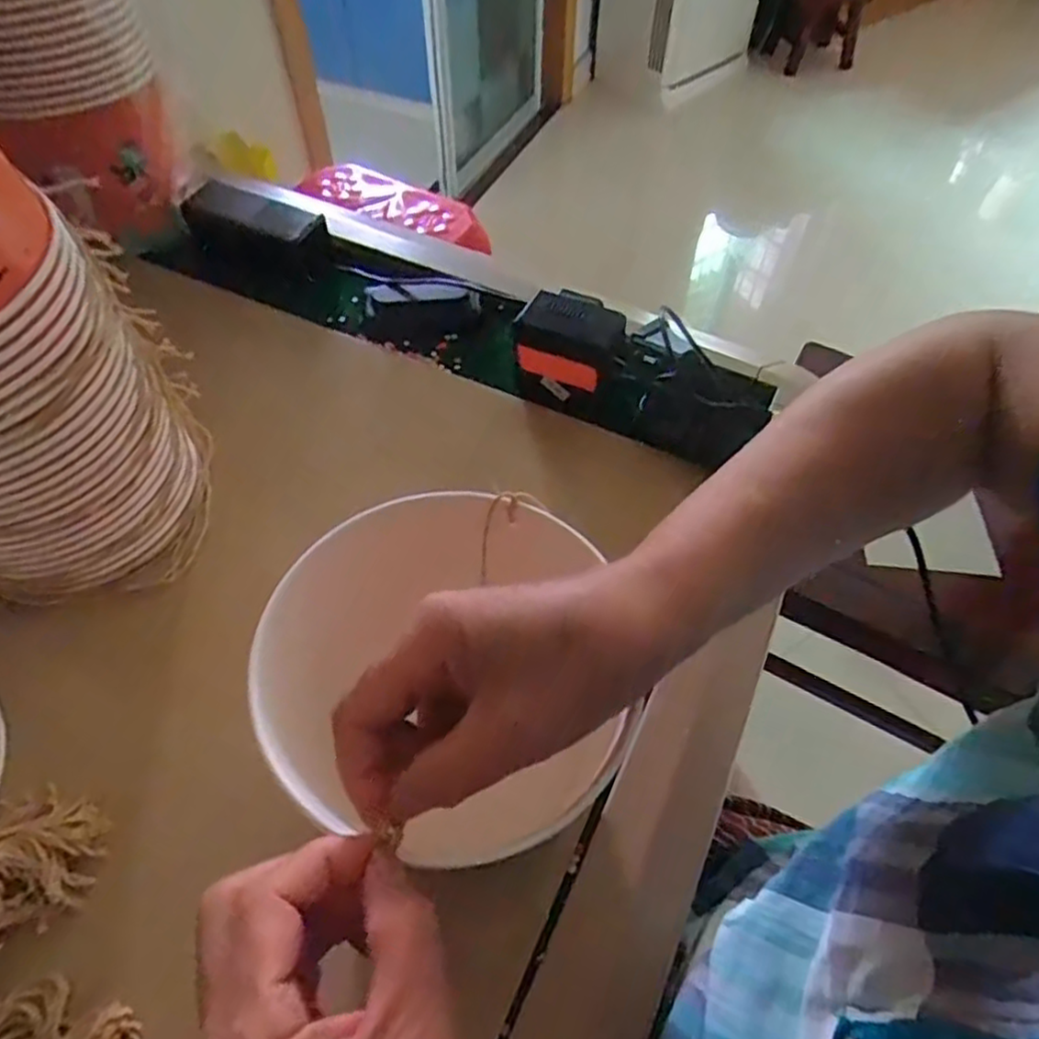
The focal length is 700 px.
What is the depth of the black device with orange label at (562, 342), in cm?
54.2
